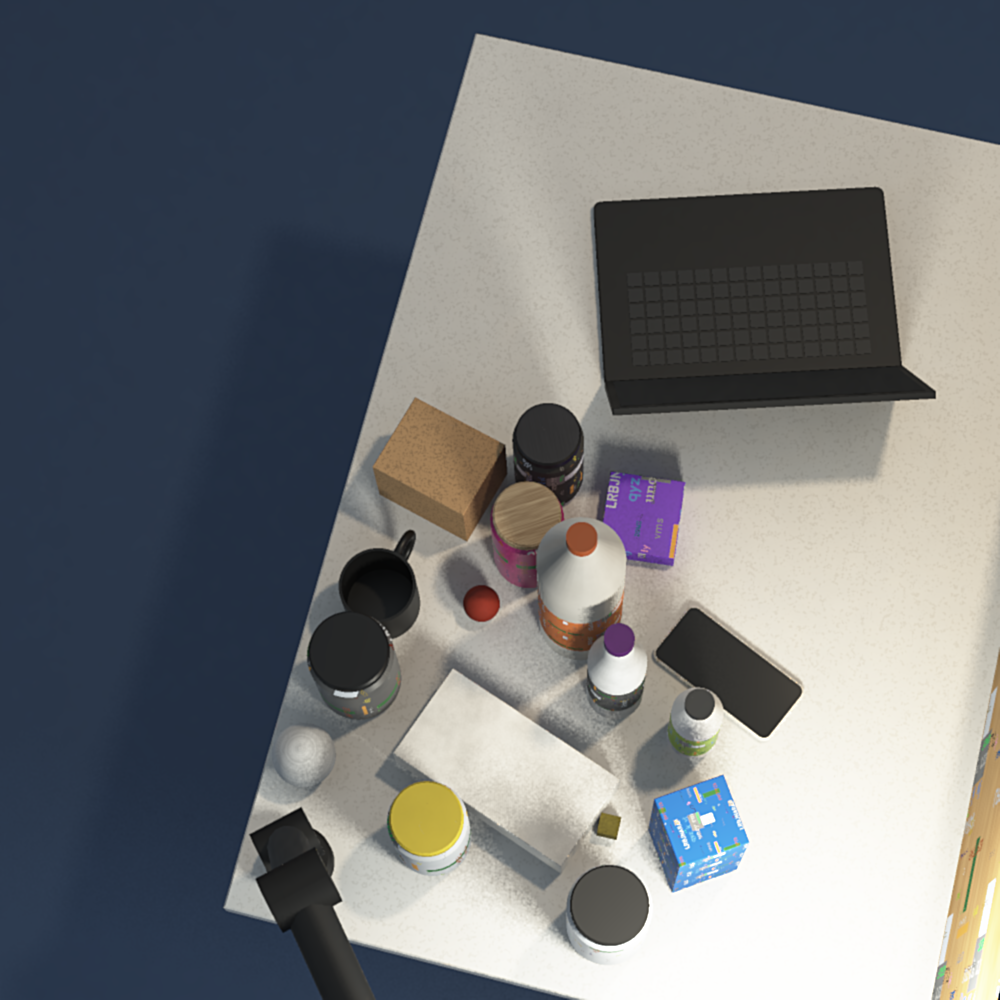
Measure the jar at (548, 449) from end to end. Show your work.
True size ≈ 9.2 cm
Edges: (548, 403), (548, 488)
Size in pixels = 488 − 403 = 85 px
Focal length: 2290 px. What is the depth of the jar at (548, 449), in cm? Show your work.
Distance = focal length × true size / size in pixels = 2290 × 9.2 / 85 = 247.9 cm
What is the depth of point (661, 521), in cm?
246.0
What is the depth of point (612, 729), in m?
2.42
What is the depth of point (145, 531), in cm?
334.1
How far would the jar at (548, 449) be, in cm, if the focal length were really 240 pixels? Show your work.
Distance = focal length × true size / size in pixels = 240 × 9.2 / 85 = 26.0 cm
